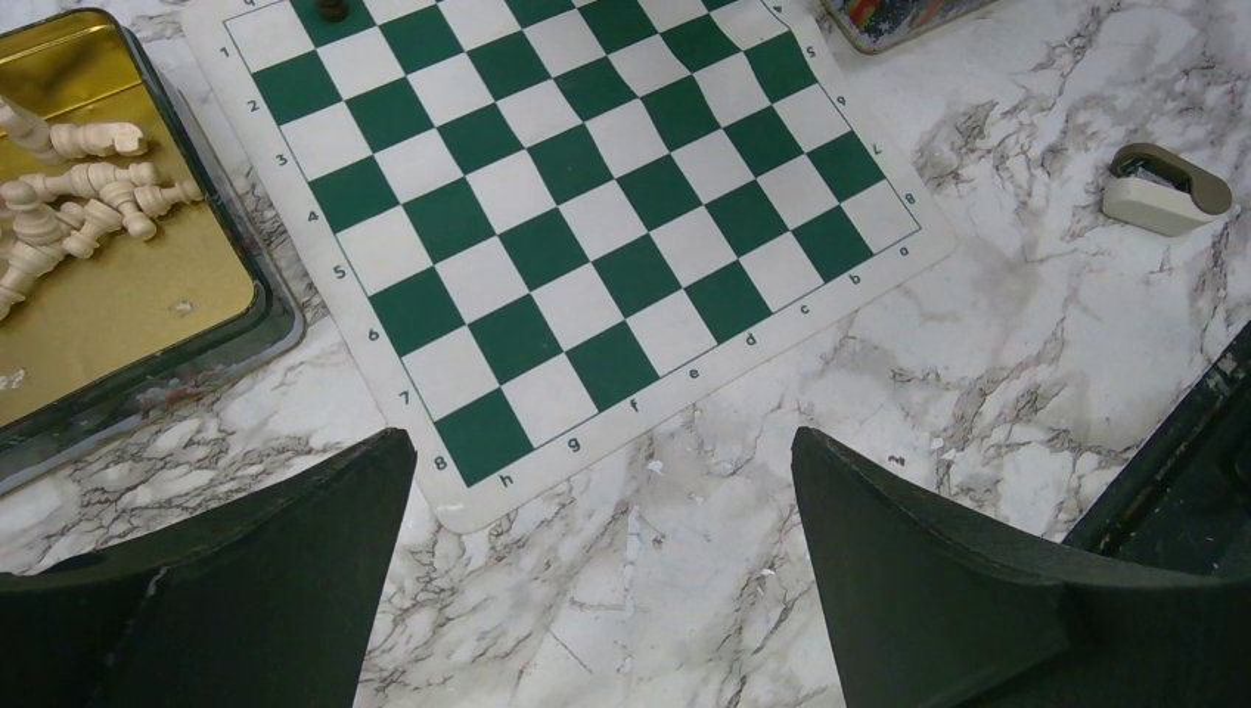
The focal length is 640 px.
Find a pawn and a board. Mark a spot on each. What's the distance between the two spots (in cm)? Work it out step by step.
Pawn: at (118, 191), depth ≈ 30.7 cm
Board: at (596, 192), depth ≈ 35.8 cm
Gap across the image ≈ 23.0 cm
Depth gap = 35.8 − 30.7 = 5.1 cm
Distance = √(gap across the image² + depth gap²) = √(23.0² + 5.1²) = 23.6 cm
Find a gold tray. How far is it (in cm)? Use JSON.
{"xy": [127, 301], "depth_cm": 30.9}
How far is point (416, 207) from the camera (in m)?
0.34
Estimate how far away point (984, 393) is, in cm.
36.1
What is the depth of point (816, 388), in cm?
34.8
